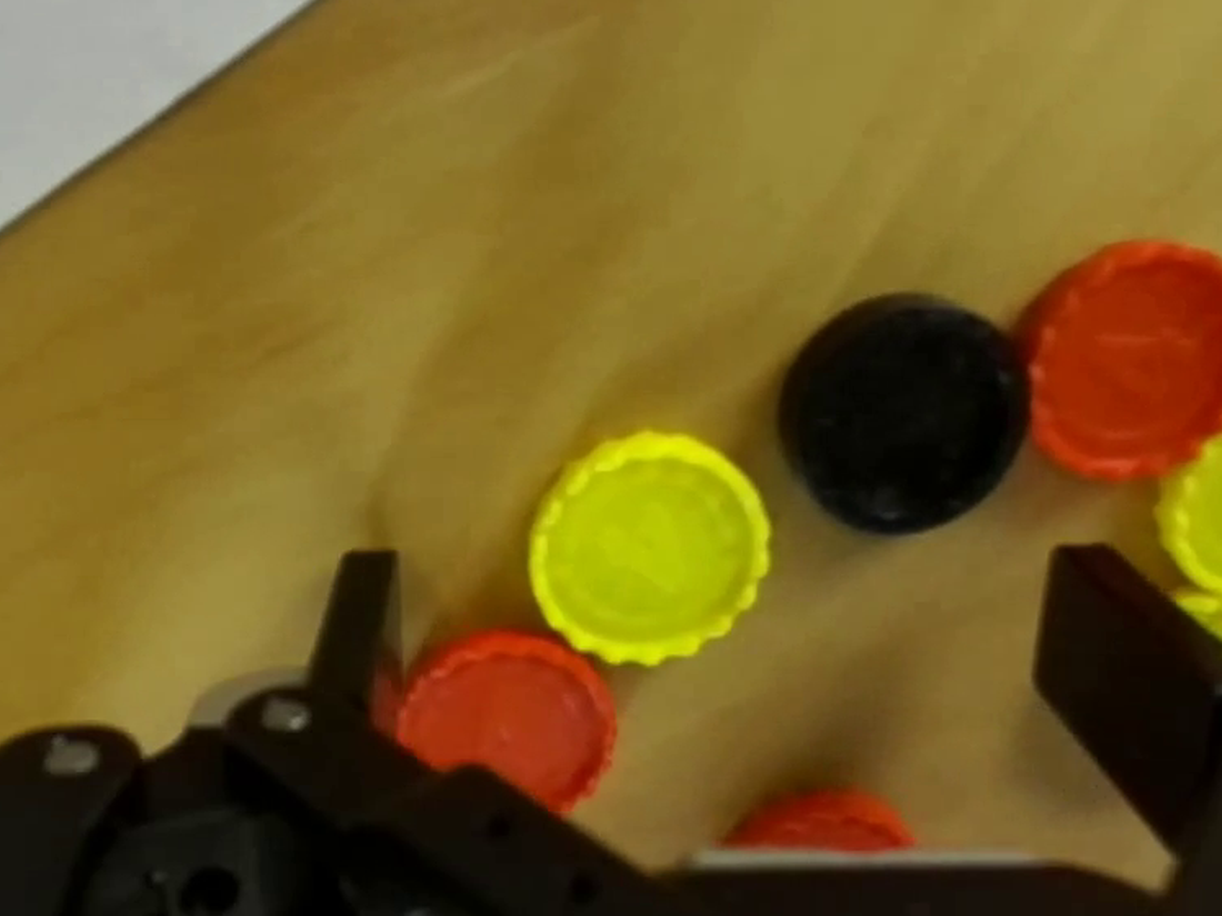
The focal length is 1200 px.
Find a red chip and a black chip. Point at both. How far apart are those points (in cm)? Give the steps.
Red chip: pixel (506, 707), depth ~ 16.8 cm
Black chip: pixel (907, 377), depth ~ 15.3 cm
Difference in the image plane ~ 6.8 cm
Depth difference = 16.8 - 15.3 = 1.5 cm
Straight-line distance = sqrt(difference in the image plane**2 + depth difference**2) = sqrt(6.8**2 + 1.5**2) = 7.0 cm
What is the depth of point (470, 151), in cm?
14.1
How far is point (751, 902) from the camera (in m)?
0.092
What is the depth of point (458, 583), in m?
0.164
